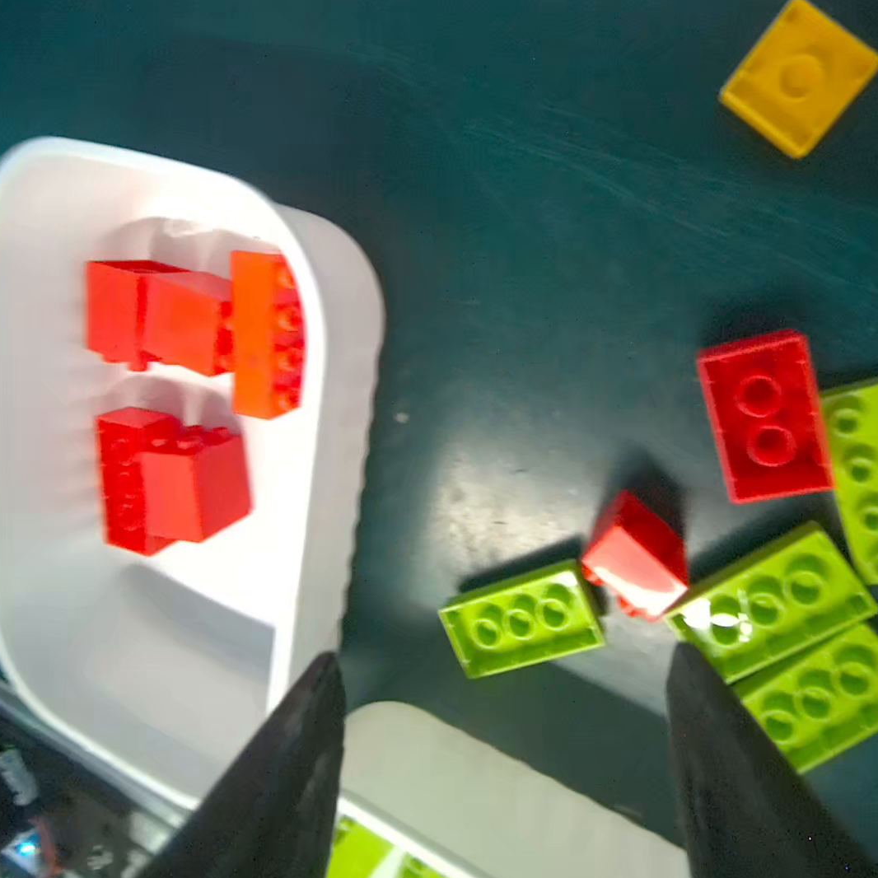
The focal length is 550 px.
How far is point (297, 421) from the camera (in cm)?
26.2
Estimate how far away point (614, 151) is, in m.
0.200
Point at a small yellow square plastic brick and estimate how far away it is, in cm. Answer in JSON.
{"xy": [810, 66], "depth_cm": 16.9}
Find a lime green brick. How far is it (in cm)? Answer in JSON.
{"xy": [838, 691], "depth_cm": 19.9}
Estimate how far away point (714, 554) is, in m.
0.213
